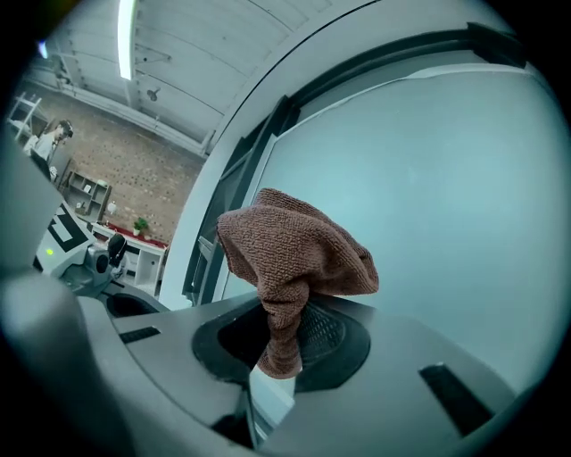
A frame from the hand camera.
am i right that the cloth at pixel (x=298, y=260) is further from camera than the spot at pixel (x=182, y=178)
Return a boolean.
false

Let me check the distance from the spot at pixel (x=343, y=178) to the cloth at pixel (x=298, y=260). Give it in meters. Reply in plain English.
Straight-line distance, the spot at pixel (x=343, y=178) to the cloth at pixel (x=298, y=260): 0.387m.

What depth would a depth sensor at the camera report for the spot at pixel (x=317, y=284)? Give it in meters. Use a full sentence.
By my estimate, the spot at pixel (x=317, y=284) is 0.095m from the camera.

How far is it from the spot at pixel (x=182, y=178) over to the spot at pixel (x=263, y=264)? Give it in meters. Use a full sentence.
Going straight from the spot at pixel (x=182, y=178) to the spot at pixel (x=263, y=264) covers 2.848m.

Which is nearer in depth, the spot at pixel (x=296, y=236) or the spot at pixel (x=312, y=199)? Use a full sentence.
Comparing how far the spot at pixel (x=296, y=236) and the spot at pixel (x=312, y=199) are from the camera, the nearer is the spot at pixel (x=296, y=236).

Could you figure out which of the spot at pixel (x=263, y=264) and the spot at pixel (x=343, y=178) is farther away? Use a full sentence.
Given the spot at pixel (x=263, y=264) and the spot at pixel (x=343, y=178), the farther one from the lens is the spot at pixel (x=343, y=178).

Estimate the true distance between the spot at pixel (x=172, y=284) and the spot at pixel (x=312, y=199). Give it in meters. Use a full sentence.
The spot at pixel (x=172, y=284) and the spot at pixel (x=312, y=199) sit about 1.715m from each other.

